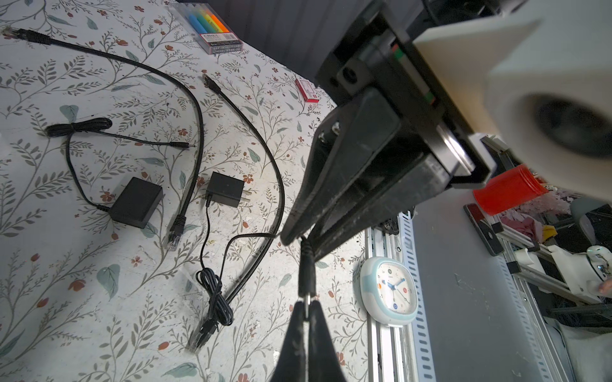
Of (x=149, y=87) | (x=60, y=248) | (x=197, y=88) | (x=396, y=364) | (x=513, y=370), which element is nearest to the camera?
(x=60, y=248)

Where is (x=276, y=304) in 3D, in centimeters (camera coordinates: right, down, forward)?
(-4.1, 14.8, 29.8)

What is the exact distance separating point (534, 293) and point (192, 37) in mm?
1099

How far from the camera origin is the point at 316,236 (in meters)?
0.111

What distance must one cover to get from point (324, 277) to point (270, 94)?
39.3 centimetres

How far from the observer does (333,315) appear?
1.073 feet

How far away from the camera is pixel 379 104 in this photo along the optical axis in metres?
0.095

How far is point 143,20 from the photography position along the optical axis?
43.2cm

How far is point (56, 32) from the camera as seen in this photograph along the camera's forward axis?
1.106ft

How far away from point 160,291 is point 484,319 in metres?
0.629

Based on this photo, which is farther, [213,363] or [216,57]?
[216,57]

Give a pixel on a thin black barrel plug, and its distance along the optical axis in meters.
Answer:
[306, 271], 0.100 meters

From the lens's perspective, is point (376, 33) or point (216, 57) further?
point (216, 57)

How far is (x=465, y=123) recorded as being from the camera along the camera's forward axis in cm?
10.4

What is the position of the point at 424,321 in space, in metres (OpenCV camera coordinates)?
(0.220, 0.226, 0.398)

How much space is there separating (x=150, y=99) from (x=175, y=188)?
16.5cm

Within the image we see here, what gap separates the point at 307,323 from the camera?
0.271 ft

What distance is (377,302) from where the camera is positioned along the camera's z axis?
33.5cm
